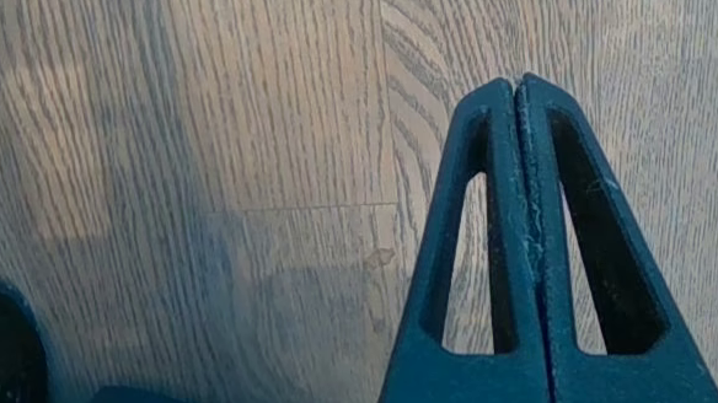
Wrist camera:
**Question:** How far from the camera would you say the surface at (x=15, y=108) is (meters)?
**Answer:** approx. 0.498 m

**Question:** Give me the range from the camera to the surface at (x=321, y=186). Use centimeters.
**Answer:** approx. 49.7 cm

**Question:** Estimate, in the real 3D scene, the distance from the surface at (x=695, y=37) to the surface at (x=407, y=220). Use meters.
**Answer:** approx. 0.204 m

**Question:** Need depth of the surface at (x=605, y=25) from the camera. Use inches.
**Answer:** approx. 16.7 in

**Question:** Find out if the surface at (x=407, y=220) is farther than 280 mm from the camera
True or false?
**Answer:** true

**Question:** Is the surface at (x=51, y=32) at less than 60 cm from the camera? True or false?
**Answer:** true

